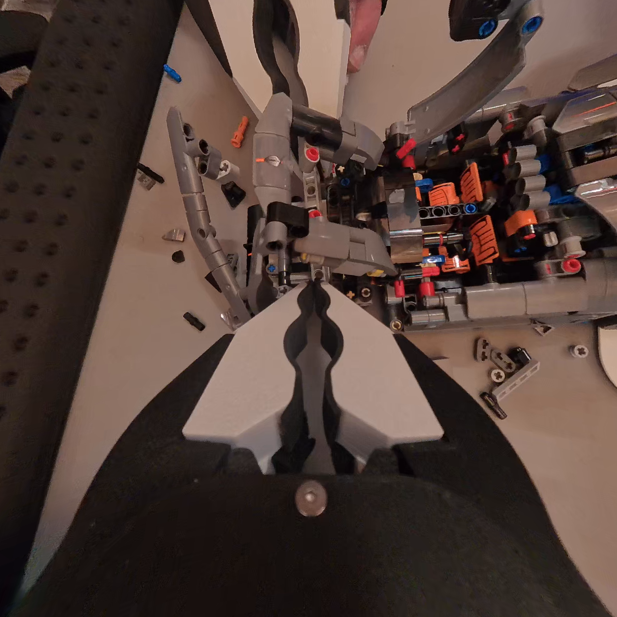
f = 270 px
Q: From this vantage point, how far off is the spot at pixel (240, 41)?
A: I'd estimate 13.9 centimetres.
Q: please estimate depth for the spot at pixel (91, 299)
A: It's roughly 19.7 centimetres from the lens.
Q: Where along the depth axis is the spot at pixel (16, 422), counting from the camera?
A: Its depth is about 17.3 centimetres.
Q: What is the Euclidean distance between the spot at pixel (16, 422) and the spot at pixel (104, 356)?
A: It comes to 5.6 centimetres.
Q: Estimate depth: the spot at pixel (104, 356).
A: It's about 19.5 centimetres away.
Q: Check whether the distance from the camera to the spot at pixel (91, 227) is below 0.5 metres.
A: yes
